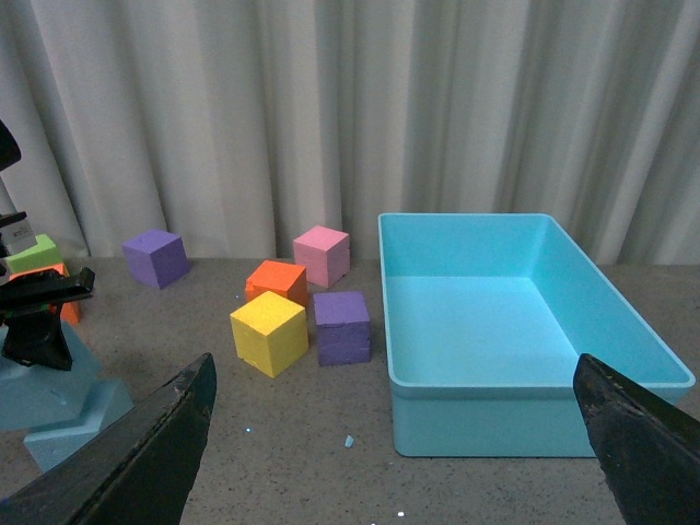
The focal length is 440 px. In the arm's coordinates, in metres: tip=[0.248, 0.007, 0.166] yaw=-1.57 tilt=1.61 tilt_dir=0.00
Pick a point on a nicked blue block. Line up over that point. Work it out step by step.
Nicked blue block: pixel (49, 443)
Going straight down, the gripper lands: below the picture
Gap right in the picture ≈ -0.248 m
Gap up in the picture ≈ 0.154 m
Picture right, in the arm's axes = (cos(yaw), sin(yaw)) = (cos(-1.57), sin(-1.57)) = (0.001, -1.000)
Picture up, in the arm's axes = (-sin(yaw), cos(yaw)) = (1.000, 0.001)
Move = gap right · picture right + gap up · picture up = -0.248 · (0.001, -1.000) + 0.154 · (1.000, 0.001) = (0.154, 0.248) m
Goal = tip + move = (0.248, 0.007) + (0.154, 0.248) = (0.402, 0.255) m
Distance to move = √(0.154² + 0.248²) = 0.292 m
Lined up before the move (within 0.02 m)? 0.292 ≥ 0.02, so no
